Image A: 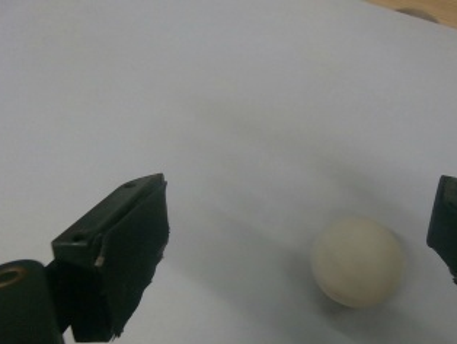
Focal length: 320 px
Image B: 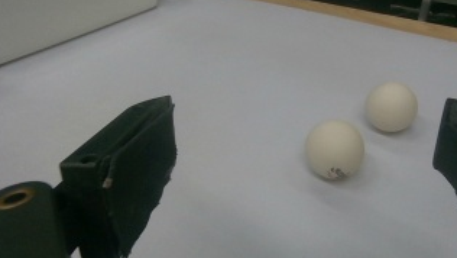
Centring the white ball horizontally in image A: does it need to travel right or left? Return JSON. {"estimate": "left"}
